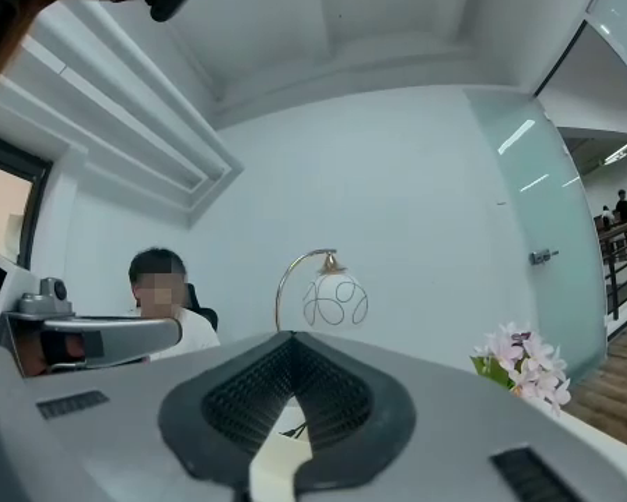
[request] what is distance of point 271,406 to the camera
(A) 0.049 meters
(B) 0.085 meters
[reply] (B) 0.085 meters
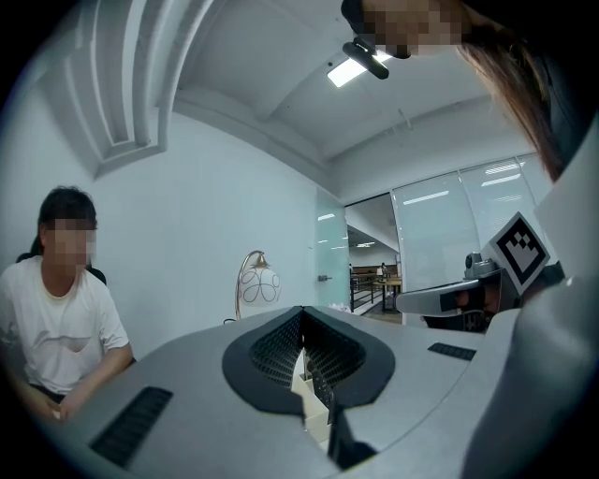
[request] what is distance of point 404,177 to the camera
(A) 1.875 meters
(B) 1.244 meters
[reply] (A) 1.875 meters
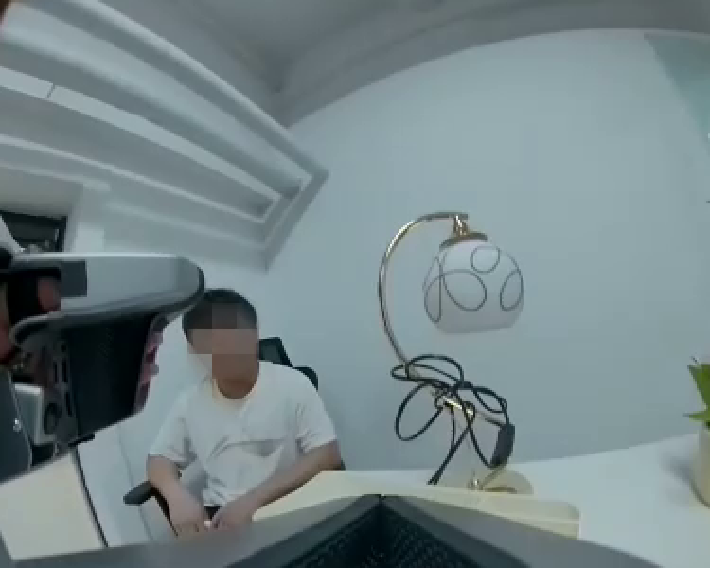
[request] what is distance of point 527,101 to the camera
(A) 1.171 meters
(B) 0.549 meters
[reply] (A) 1.171 meters
